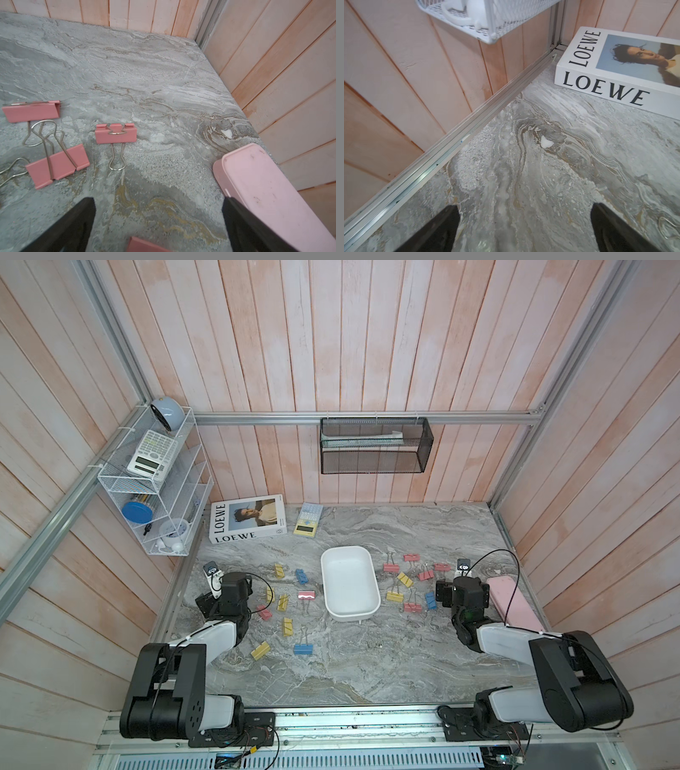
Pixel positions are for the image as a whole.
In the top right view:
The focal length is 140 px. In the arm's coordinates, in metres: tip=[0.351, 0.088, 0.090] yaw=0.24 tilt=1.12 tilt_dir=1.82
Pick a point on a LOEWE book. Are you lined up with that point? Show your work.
LOEWE book: pixel (643, 87)
Going straight down, the gripper lands at: (527, 223)
Offset right in the picture ≈ 0.181 m
Offset up in the picture ≈ 0.160 m
Picture right, in the arm's axes = (cos(yaw), sin(yaw)) = (cos(0.24), sin(0.24)) = (0.971, 0.238)
Picture up, in the arm's axes = (-sin(yaw), cos(yaw)) = (-0.238, 0.971)
Move = offset right × picture right + offset up × picture up = 0.181 × (0.971, 0.238) + 0.160 × (-0.238, 0.971) = (0.138, 0.198) m
Target = tip + move = (0.351, 0.088) + (0.138, 0.198) = (0.489, 0.286) m
Distance to move = √(0.138² + 0.198²) = 0.241 m
Lined up (within 0.02 m)? 0.241 ≥ 0.02, so no
